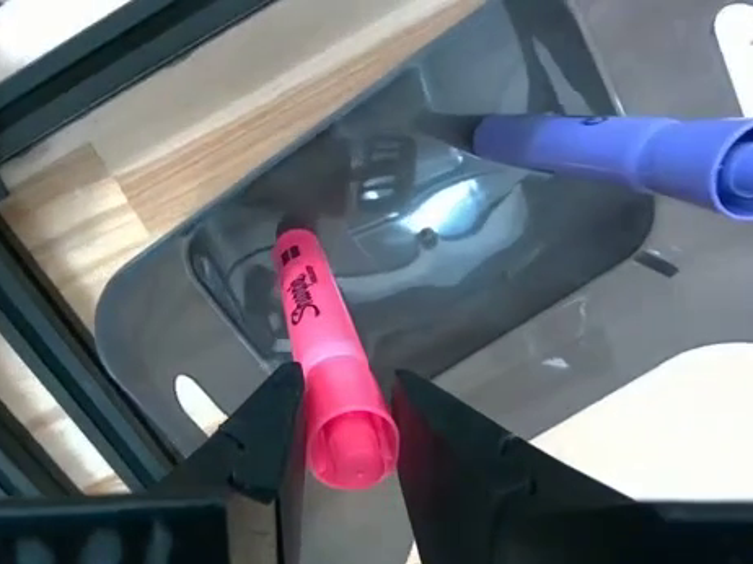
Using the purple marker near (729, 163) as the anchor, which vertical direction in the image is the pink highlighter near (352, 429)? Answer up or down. down
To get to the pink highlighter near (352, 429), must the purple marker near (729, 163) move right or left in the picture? left
